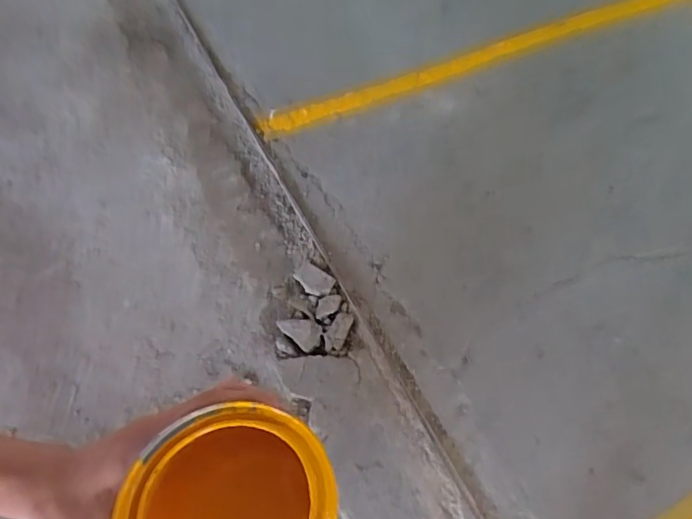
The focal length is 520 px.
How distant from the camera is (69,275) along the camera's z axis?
1423 millimetres

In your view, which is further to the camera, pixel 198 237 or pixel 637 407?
pixel 198 237

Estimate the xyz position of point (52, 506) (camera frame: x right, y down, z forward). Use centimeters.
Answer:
(-16.0, 13.5, 28.8)

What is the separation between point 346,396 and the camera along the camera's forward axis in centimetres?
117.8

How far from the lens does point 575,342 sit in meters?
1.22

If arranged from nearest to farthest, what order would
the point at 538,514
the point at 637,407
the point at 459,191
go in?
the point at 538,514 < the point at 637,407 < the point at 459,191

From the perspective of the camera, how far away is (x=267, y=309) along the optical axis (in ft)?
4.51

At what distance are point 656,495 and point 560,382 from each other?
291 millimetres

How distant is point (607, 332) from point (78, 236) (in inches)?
57.36

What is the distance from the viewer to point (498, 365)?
1226mm

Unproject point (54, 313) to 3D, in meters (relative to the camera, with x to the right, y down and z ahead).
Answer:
(-0.753, 0.141, 1.377)

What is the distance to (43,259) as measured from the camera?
1.46m

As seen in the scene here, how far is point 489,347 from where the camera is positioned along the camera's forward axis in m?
1.25

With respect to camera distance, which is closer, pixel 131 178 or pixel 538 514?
pixel 538 514

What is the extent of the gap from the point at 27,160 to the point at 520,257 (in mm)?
1526

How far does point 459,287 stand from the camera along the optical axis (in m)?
1.40

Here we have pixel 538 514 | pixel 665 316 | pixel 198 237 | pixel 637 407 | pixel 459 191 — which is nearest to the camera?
pixel 538 514

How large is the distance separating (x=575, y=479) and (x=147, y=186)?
1.38 metres

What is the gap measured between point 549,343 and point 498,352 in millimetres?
122

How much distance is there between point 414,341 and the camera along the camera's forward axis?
1.27m

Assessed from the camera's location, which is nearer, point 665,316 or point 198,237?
point 665,316

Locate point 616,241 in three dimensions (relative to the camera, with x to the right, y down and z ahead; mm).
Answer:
(787, -51, 1456)

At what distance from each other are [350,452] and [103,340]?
0.69 metres
